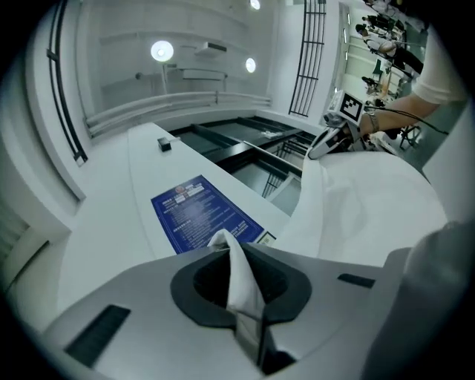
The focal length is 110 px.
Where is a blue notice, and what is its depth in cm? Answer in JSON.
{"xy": [194, 210], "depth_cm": 46.1}
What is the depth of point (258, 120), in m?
4.01
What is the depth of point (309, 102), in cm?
348.4
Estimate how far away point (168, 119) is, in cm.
211.8
